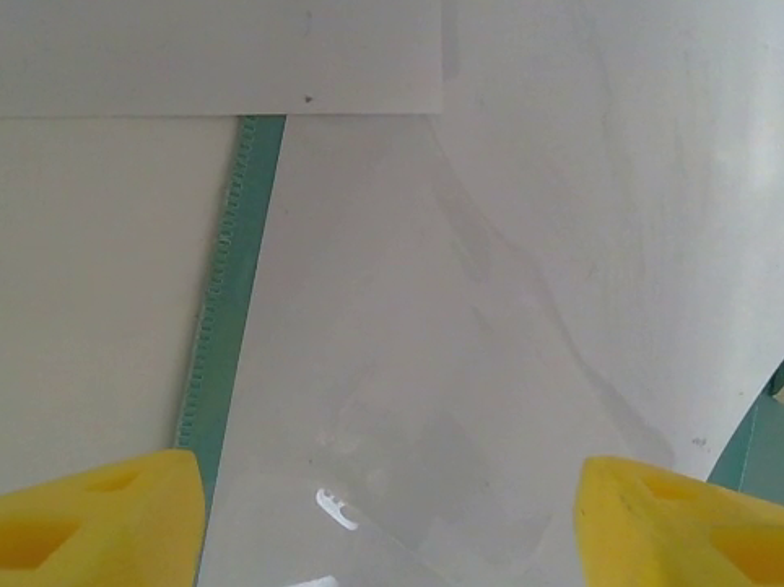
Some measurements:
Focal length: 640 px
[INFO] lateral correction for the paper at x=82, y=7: left
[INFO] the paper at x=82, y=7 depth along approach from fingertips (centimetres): 5.2
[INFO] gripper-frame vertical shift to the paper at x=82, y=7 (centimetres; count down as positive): -6.1
